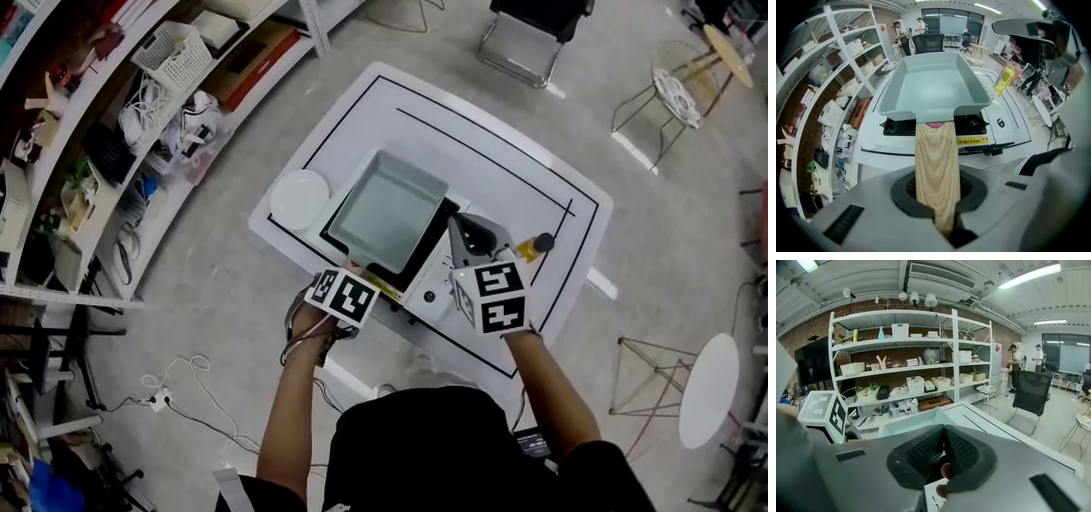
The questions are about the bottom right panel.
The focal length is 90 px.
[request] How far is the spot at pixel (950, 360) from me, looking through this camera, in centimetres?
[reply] Roughly 215.4 centimetres from the viewpoint.
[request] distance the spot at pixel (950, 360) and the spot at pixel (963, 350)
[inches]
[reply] It comes to 19.8 inches.
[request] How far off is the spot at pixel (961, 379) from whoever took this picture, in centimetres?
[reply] Estimated at 178.2 centimetres.
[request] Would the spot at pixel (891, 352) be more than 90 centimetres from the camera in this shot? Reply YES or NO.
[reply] YES
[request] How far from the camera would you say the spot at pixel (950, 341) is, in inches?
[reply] About 54.6 inches.
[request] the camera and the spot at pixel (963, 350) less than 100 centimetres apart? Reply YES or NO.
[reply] NO
